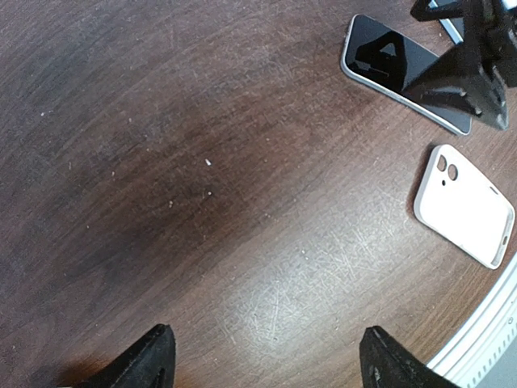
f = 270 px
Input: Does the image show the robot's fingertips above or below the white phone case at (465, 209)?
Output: below
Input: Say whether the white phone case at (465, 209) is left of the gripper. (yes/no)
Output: no
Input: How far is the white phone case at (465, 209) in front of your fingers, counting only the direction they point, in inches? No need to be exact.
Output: 5
